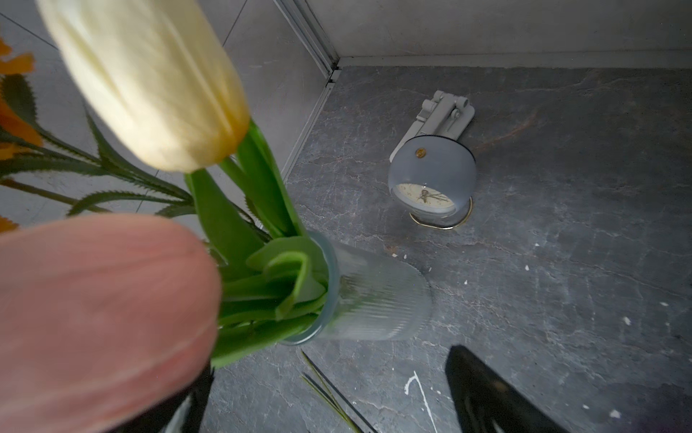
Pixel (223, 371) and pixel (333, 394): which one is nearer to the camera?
It looks like pixel (333, 394) is nearer.

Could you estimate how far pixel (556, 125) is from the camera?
Around 267 mm.

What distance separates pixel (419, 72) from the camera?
I'd estimate 386 mm.

